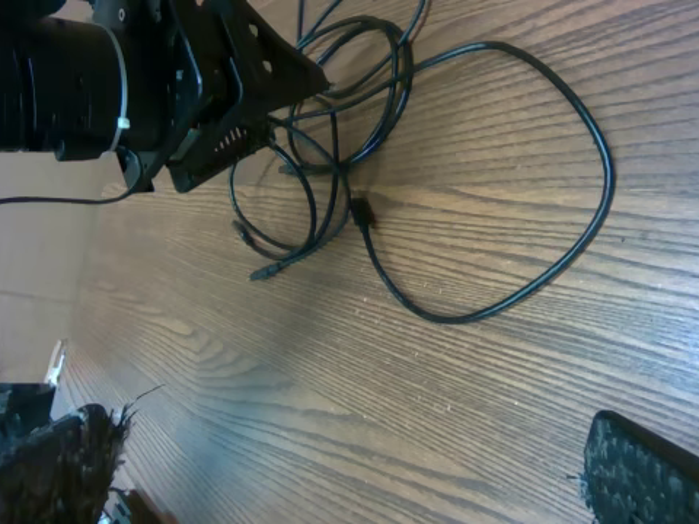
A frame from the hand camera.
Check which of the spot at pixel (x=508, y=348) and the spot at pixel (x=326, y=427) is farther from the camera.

The spot at pixel (x=326, y=427), by depth.

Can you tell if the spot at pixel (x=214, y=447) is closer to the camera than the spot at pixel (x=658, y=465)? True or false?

false

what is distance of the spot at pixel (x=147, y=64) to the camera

Somewhere near 8.4 in.

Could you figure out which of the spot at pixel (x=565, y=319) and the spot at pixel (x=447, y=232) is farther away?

Looks like the spot at pixel (x=447, y=232).

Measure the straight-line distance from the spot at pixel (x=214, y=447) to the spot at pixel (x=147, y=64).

They're about 14.1 in apart.

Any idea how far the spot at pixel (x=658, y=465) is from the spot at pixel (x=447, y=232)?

Roughly 9.2 in in a straight line.

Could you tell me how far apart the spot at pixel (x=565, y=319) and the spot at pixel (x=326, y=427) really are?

My estimate is 7.5 in.

